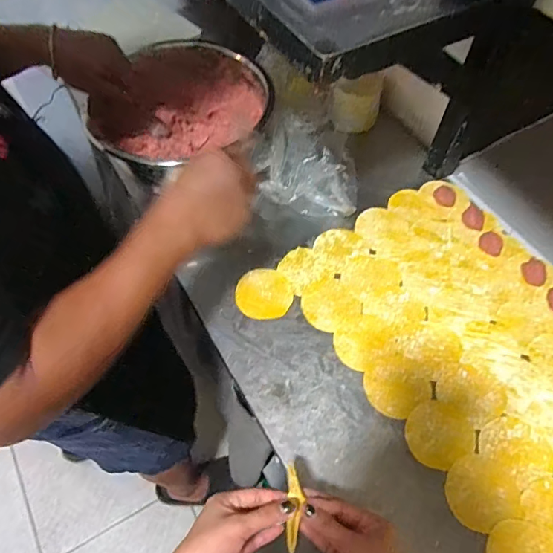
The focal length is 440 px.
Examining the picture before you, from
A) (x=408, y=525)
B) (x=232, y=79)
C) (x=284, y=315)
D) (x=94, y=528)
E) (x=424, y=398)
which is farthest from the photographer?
(x=94, y=528)

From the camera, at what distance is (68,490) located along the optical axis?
121.2 cm

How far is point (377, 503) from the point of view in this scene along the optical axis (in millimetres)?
495

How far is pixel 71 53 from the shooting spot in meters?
0.609

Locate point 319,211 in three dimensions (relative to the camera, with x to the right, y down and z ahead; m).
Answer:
(0.069, -0.105, 0.726)

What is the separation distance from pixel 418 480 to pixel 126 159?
0.590 m

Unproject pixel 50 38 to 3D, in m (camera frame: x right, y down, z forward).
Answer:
(-0.292, -0.306, 0.576)

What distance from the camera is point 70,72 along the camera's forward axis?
0.619 meters

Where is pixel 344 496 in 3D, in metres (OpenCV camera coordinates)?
(0.077, 0.251, 0.498)

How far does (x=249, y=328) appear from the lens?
0.608 metres

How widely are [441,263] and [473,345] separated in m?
0.133

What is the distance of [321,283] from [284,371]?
0.145m

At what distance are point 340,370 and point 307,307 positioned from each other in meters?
0.102

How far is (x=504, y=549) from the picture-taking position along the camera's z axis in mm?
472

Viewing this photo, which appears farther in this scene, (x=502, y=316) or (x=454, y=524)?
(x=502, y=316)

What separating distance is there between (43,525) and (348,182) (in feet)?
3.982

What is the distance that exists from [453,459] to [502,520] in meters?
0.077

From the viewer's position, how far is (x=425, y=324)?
62.0 centimetres

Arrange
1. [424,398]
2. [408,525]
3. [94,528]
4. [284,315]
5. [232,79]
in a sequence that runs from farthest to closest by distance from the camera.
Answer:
[94,528] > [232,79] > [284,315] > [424,398] > [408,525]

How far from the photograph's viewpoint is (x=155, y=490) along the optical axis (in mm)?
1202

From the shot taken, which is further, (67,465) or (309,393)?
(67,465)

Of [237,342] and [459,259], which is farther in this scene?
[459,259]

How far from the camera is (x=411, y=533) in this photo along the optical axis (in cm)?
48.2
